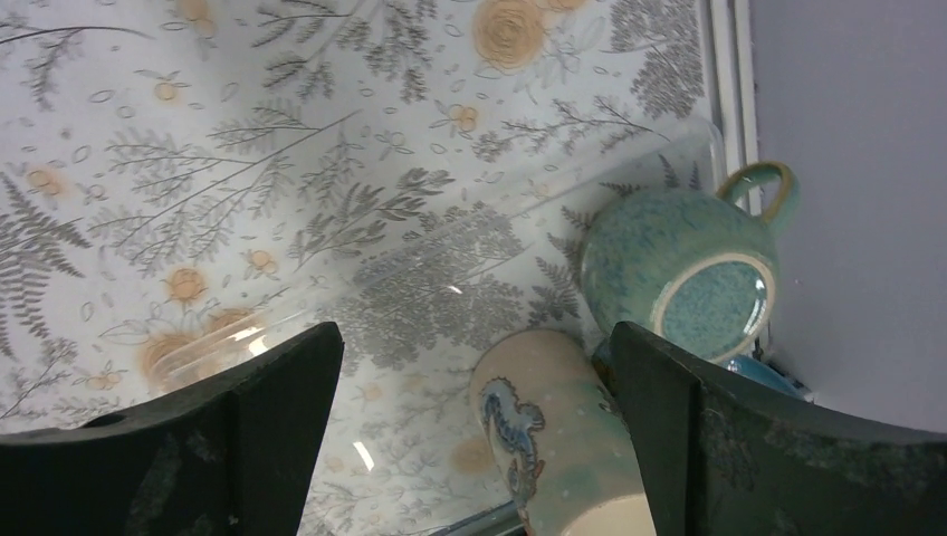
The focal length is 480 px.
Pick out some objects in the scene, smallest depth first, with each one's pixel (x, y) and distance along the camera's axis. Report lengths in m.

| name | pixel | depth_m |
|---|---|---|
| green ceramic mug | [691, 268] | 0.244 |
| white mug | [562, 447] | 0.254 |
| clear plastic tray | [402, 449] | 0.364 |

